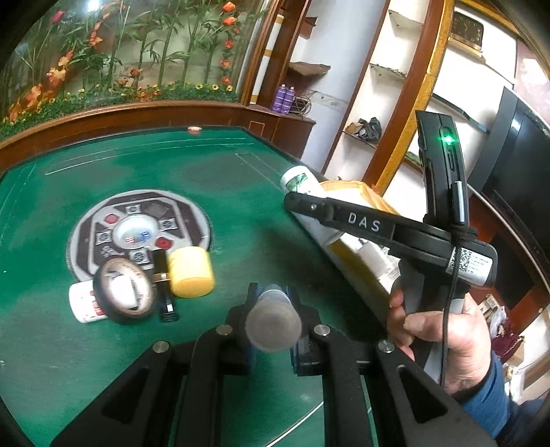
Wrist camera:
- Identify the one closer to the camera: the spot at pixel [385, 187] or the spot at pixel [212, 312].
- the spot at pixel [212, 312]
- So is the spot at pixel [283, 246] further from the camera than 40 centimeters, would you say? Yes or no?
- no
- quick q: the spot at pixel [361, 102] under 60 centimeters from the cam? Yes or no?
- no
- Between the spot at pixel [136, 353] and the spot at pixel [207, 164], which is nearer the lens?
- the spot at pixel [136, 353]
- The spot at pixel [212, 312] from the spot at pixel [361, 102], distance? Report lengths in cm.
- 139.4 centimeters
- How far is the spot at pixel [368, 167] from where the picture was taken? Report lengths in cm.
- 118.0 centimeters
- what's the real distance the spot at pixel [385, 187] to the spot at pixel [368, 167]
Report lengths in cm.
- 16.9 centimeters
- Could you tell me how far apart the spot at pixel [283, 246] and the spot at pixel [207, 164] really are? Report lengths in cm.
- 23.9 centimeters
